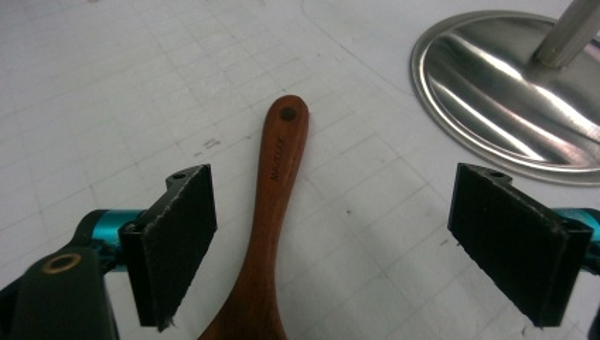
| measured distance point (36, 78) to the spoon at (273, 213) | 7.6 inches |
| proximity winner point (394, 309) vs point (109, 140) | point (394, 309) |
| excess range of point (501, 108) relative to the spoon at (273, 213) | 1.5 inches |
| camera range to point (53, 218) | 5.9 inches |
